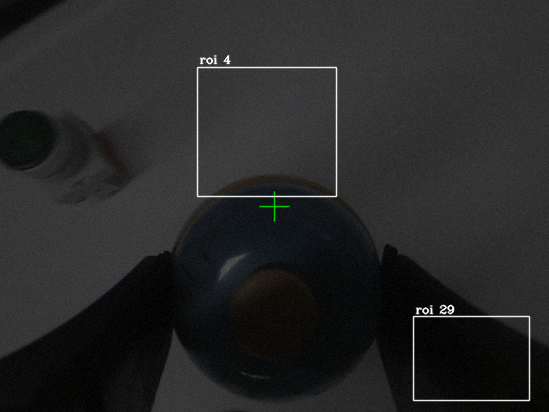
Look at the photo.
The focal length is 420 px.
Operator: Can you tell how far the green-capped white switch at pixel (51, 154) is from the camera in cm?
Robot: 18 cm
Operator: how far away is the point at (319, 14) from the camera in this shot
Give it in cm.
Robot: 27 cm
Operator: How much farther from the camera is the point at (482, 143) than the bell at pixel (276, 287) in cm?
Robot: 16 cm
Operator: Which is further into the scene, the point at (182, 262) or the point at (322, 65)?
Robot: the point at (322, 65)
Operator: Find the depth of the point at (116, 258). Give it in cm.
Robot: 24 cm
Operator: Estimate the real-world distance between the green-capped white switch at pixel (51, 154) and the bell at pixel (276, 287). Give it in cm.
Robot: 13 cm
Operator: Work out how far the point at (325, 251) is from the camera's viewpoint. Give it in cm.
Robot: 10 cm
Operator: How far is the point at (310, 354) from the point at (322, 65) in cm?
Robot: 20 cm
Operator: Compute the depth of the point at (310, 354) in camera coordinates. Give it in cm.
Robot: 10 cm
